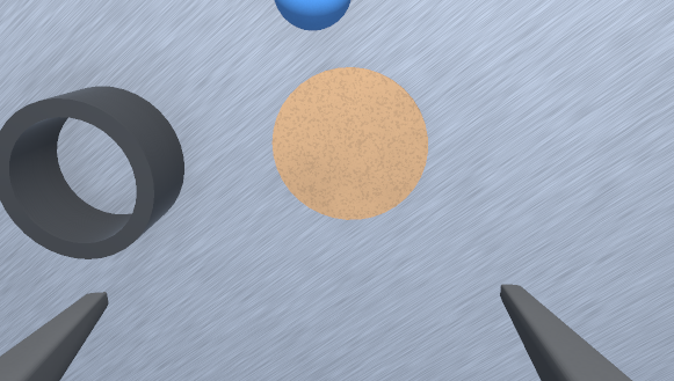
In this image, the depth of the coaster near (349, 144) is roughly 34.1 cm.
The point at (281, 290) appears at a camera distance of 38.3 cm.
The range from the camera to the point at (506, 213) is 35.0 cm.
